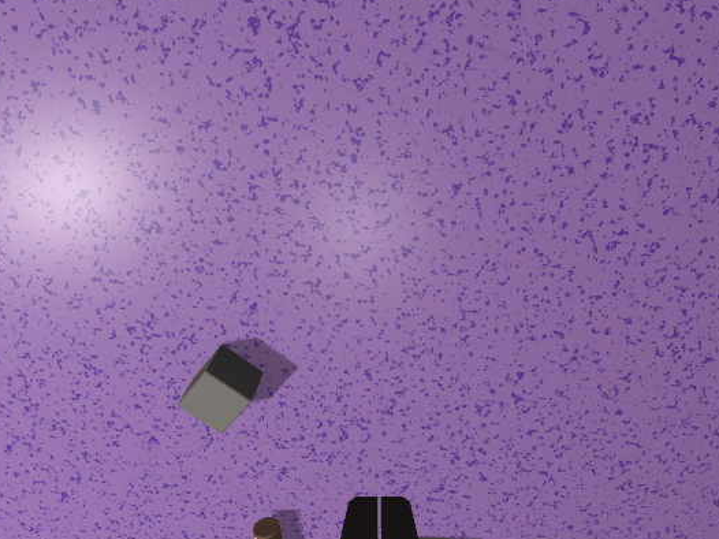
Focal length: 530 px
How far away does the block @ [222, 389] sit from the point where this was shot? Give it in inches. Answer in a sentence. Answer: Looking through the camera, the block @ [222, 389] is about 12.6 in away.
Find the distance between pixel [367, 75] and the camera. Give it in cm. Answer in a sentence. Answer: The camera sees pixel [367, 75] at a depth of 28.0 cm.
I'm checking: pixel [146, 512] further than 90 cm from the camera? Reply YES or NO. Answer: NO
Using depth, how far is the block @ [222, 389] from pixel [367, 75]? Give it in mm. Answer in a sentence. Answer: The actual distance between the block @ [222, 389] and pixel [367, 75] is close to 196 mm.
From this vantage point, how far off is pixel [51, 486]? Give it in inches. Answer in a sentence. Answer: The camera sees pixel [51, 486] at a depth of 15.8 in.
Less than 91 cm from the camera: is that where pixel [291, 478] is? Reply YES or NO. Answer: YES
